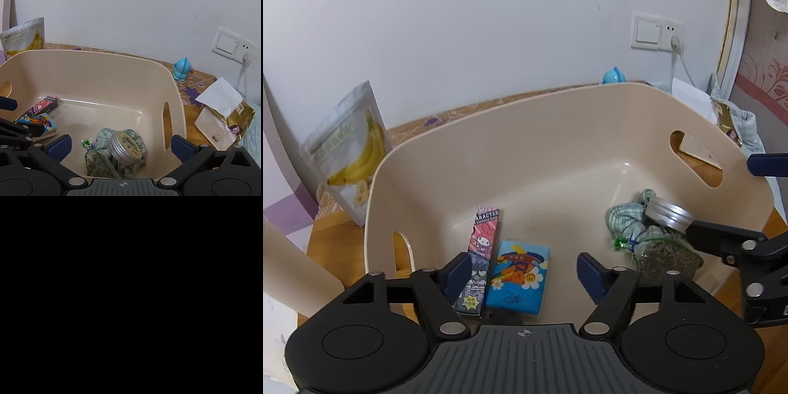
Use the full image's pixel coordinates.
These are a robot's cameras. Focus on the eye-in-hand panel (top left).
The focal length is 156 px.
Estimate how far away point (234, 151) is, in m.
0.074
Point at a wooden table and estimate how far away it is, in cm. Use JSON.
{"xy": [191, 120], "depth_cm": 32.9}
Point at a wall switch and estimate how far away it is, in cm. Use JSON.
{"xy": [233, 46], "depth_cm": 40.4}
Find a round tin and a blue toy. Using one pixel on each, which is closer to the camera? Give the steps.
Round tin: at (126, 149), depth ≈ 20.0 cm
Blue toy: at (181, 69), depth ≈ 40.9 cm
Comparison: 20.0 < 40.9
Closer: round tin
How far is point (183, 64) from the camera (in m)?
0.401
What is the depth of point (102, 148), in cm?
22.6
